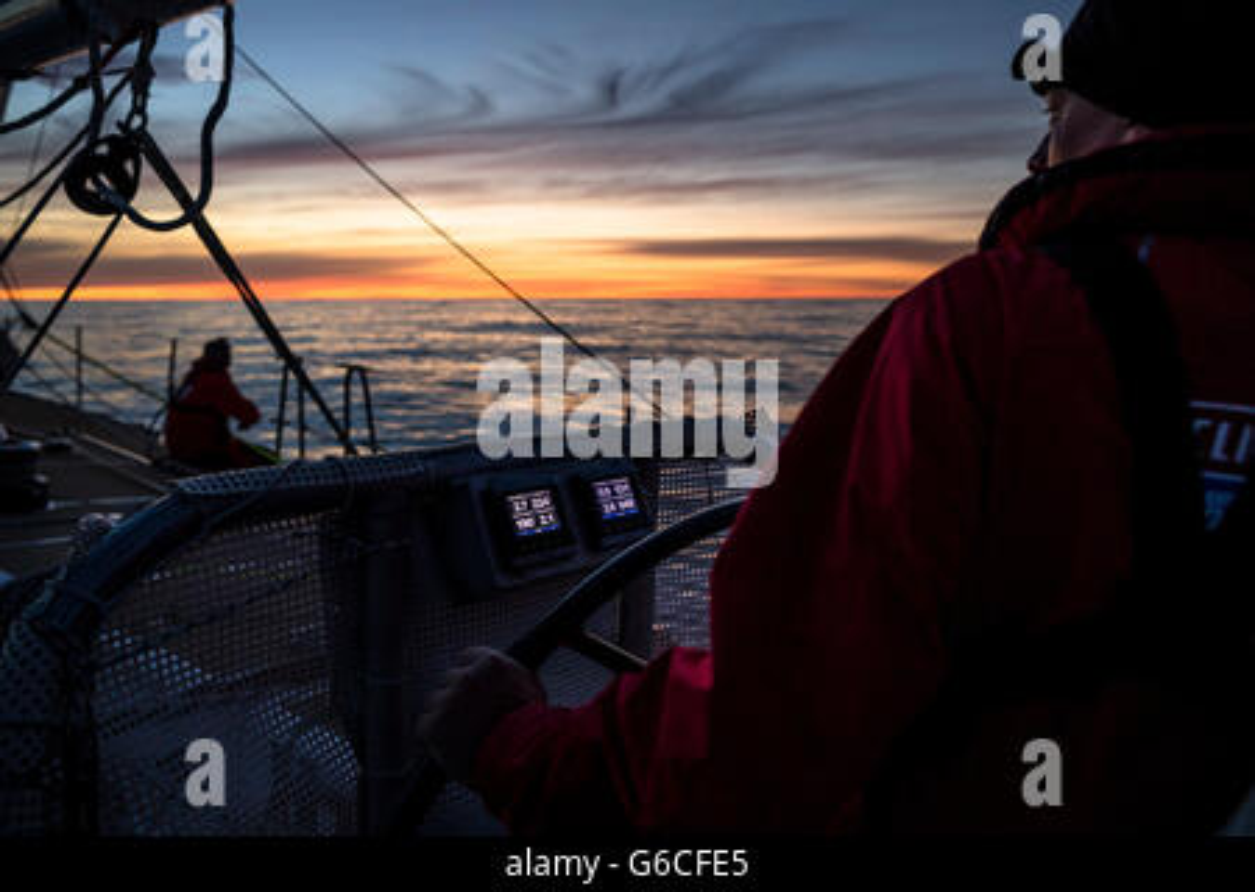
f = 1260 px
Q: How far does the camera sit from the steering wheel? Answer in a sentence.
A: From where the picture was taken, the steering wheel is about 6.8 feet away.
